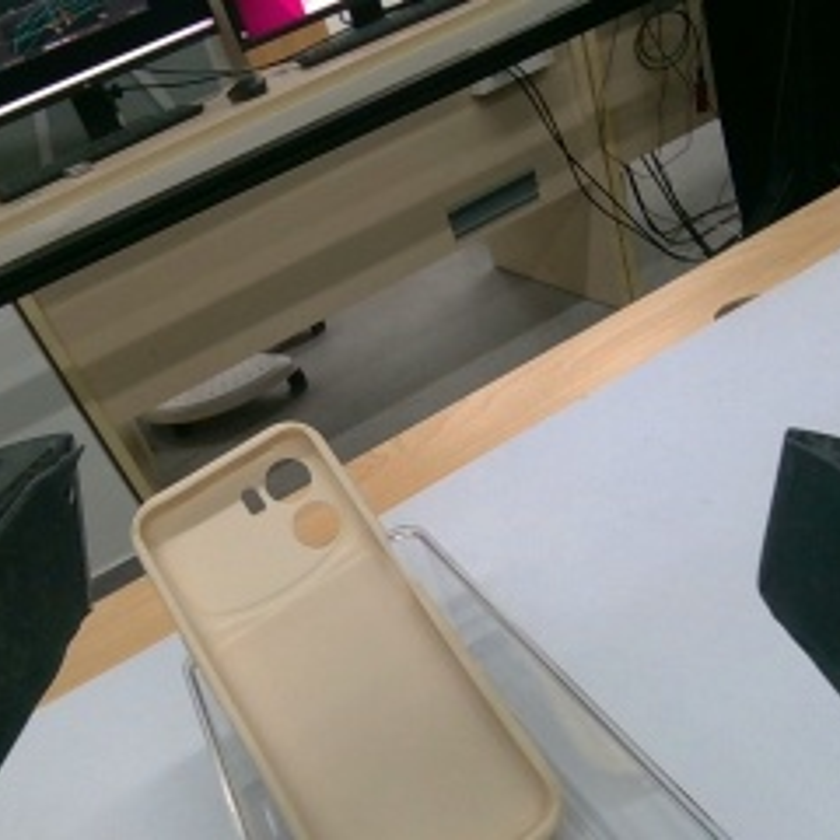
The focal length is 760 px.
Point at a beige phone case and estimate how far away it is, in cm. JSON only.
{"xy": [393, 750], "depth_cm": 25.6}
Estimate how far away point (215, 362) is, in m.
1.493
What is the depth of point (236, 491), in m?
0.297
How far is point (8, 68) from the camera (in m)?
1.519
